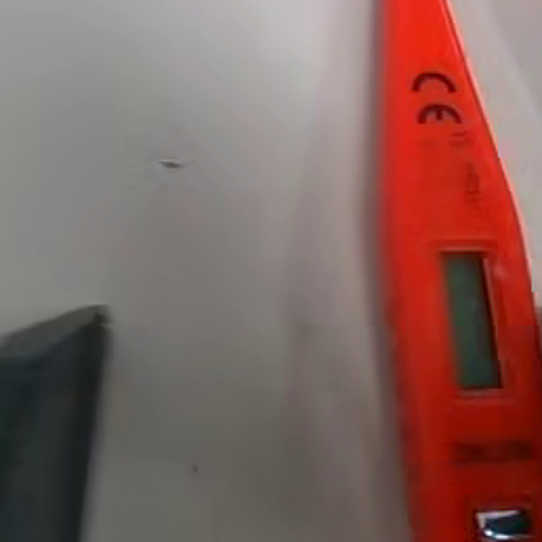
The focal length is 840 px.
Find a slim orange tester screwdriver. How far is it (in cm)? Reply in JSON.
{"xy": [465, 356], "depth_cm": 9.4}
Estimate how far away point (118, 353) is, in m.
0.10
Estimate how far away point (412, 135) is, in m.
0.10
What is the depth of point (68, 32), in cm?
11.2
